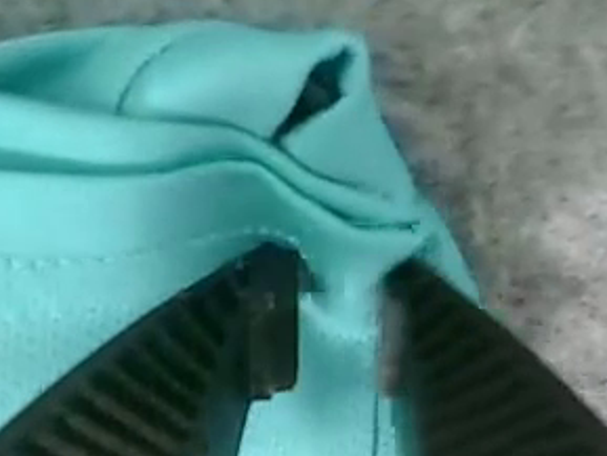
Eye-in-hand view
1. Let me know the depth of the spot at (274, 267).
12.9 centimetres.
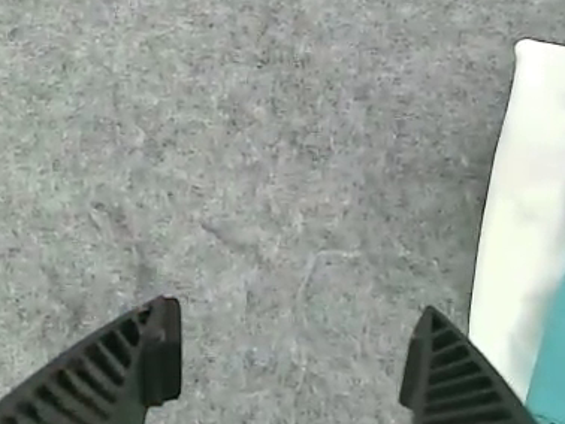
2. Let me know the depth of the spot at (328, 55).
28.6 centimetres.
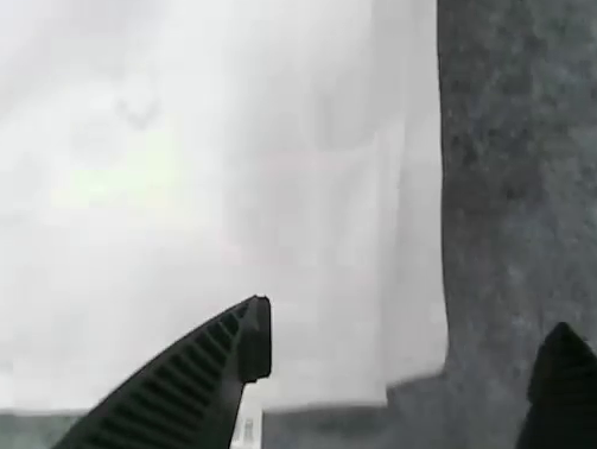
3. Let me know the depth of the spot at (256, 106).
14.8 centimetres.
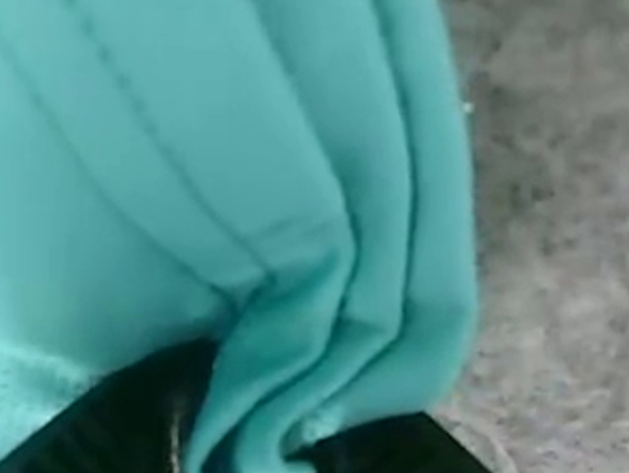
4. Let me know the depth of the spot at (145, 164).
11.0 centimetres.
